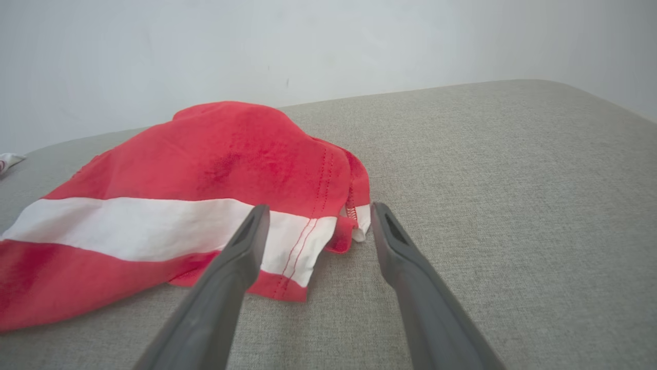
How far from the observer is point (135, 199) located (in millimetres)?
164

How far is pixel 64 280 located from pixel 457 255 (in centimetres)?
26.0

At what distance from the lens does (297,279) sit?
0.145 m

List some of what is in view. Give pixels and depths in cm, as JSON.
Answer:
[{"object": "garment", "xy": [205, 174], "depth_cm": 15.4}]

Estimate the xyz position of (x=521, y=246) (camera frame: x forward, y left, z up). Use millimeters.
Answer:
(160, -123, -27)

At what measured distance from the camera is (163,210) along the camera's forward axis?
15.4 cm

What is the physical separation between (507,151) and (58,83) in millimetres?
940

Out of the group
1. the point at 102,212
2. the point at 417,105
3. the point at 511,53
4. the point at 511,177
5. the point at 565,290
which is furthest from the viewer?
the point at 511,53

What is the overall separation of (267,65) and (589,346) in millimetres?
644

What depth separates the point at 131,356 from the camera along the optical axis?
0.472 ft

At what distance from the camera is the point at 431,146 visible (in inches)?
9.86

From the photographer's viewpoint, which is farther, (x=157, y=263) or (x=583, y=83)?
(x=583, y=83)

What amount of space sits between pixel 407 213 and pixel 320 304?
0.304ft

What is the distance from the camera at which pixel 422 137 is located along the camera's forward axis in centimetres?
26.5

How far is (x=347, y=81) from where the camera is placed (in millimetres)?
576

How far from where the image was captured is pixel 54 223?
0.176 m

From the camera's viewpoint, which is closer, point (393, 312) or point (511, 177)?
point (393, 312)

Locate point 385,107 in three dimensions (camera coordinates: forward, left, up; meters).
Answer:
(0.351, -0.076, 0.135)
